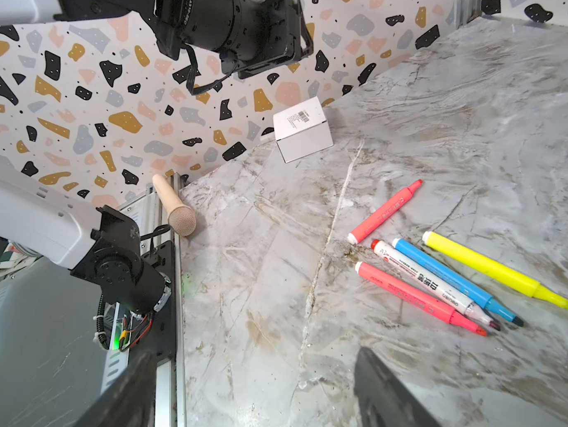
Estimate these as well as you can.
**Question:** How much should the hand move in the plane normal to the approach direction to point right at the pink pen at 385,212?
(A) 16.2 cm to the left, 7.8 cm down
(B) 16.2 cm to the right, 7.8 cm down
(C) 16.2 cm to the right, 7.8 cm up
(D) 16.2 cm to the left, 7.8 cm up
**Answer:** B

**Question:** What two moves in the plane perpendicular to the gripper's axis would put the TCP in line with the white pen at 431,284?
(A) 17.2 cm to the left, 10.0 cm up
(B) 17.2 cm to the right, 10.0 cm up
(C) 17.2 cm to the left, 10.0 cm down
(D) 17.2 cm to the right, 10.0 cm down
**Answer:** D

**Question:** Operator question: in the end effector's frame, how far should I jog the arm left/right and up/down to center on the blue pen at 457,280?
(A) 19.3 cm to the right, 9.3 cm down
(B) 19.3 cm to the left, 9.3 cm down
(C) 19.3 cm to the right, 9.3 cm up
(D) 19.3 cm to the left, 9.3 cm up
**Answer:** A

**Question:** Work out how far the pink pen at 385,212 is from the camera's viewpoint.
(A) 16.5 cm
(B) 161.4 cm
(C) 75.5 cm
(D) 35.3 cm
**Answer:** D

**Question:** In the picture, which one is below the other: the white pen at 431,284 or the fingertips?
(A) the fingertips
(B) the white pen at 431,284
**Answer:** A

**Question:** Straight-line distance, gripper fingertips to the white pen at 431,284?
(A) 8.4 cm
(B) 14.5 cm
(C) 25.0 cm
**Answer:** C

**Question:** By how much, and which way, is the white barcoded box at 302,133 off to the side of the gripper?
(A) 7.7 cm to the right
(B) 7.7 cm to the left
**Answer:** A

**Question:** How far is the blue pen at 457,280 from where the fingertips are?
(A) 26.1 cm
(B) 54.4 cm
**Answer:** A

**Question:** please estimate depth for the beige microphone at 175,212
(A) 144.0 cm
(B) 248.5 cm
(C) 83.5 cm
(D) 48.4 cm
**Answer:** D

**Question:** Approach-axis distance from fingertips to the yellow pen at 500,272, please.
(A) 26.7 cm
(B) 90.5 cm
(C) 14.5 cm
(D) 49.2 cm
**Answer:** C

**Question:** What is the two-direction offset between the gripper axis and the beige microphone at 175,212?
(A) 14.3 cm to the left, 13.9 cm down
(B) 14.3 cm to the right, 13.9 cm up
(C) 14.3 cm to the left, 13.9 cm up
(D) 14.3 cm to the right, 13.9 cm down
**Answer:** A

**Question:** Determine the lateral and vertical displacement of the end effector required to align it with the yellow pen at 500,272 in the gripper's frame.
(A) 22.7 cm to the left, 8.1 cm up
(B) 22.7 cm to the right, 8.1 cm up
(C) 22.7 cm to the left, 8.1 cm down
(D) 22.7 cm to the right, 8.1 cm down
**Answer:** D

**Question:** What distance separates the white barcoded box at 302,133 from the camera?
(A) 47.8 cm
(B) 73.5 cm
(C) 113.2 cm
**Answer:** A

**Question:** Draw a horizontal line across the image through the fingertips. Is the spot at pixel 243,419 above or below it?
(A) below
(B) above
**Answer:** A

